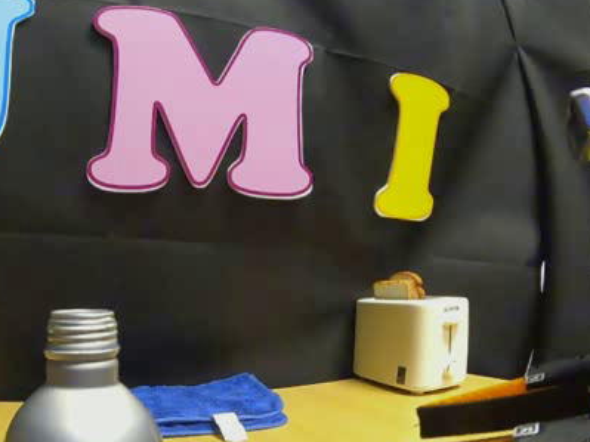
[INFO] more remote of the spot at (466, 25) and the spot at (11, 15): the spot at (466, 25)
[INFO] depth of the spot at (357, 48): 71 centimeters
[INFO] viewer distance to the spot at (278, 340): 66 centimeters
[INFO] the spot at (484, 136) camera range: 87 centimeters
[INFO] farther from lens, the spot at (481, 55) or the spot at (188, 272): the spot at (481, 55)
